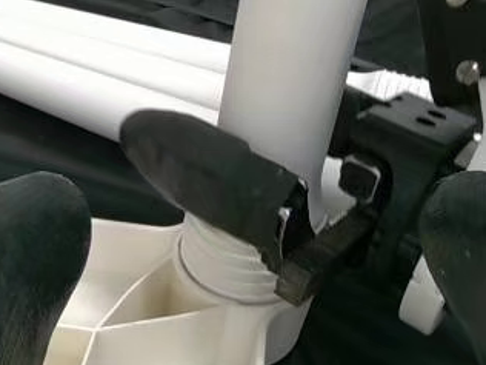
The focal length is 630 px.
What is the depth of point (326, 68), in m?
0.171
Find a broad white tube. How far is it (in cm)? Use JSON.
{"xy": [88, 99], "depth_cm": 32.6}
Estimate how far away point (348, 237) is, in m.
0.188
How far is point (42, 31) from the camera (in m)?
0.363
